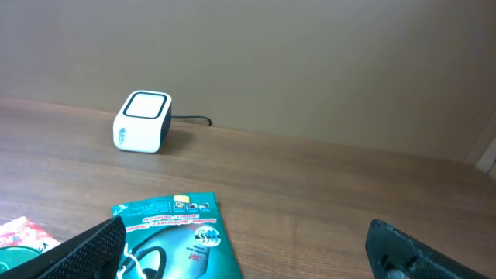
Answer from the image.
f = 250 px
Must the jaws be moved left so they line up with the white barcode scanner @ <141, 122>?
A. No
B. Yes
B. Yes
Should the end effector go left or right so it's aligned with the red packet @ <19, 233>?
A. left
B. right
A. left
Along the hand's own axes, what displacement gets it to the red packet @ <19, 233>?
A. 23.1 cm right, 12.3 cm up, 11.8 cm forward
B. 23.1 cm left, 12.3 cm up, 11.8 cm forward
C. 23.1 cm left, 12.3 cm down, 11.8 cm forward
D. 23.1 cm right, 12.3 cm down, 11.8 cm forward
C. 23.1 cm left, 12.3 cm down, 11.8 cm forward
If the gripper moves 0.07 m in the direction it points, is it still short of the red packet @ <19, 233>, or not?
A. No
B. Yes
B. Yes
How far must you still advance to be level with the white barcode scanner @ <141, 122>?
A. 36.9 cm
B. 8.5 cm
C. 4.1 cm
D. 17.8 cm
A. 36.9 cm
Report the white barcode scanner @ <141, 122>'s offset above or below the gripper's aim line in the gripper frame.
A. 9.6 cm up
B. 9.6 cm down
B. 9.6 cm down
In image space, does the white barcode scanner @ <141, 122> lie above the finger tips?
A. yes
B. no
A. yes
